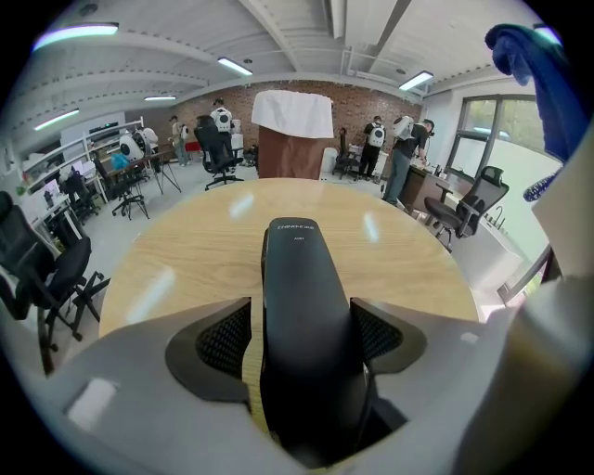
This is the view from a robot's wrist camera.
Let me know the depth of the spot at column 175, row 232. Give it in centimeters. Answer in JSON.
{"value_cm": 20.1}

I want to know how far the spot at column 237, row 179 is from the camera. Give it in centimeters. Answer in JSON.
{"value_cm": 213.0}

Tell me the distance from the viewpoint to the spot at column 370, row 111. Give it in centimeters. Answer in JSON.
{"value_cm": 265.3}

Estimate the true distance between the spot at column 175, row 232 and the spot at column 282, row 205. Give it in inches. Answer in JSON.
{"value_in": 8.4}

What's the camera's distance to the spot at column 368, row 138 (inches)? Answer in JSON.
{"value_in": 104.0}

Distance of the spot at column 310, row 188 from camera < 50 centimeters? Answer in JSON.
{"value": true}

